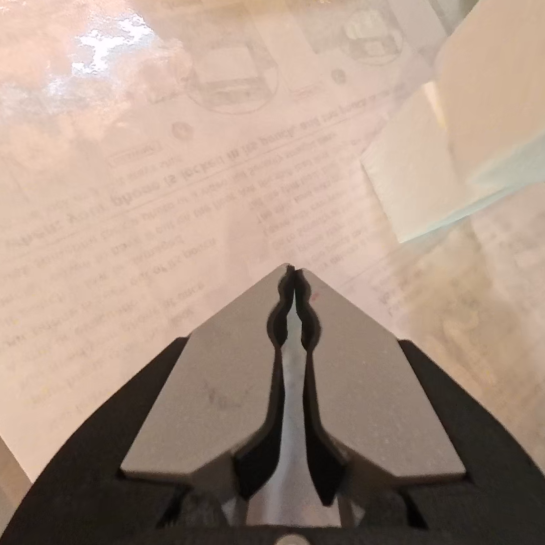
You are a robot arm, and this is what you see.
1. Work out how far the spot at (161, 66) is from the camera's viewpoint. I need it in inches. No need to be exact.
6
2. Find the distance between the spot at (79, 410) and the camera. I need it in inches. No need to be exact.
5
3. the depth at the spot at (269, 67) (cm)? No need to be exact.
18
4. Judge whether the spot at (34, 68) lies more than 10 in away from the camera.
No
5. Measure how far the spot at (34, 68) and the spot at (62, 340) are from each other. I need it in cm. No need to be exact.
10
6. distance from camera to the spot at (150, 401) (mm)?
77
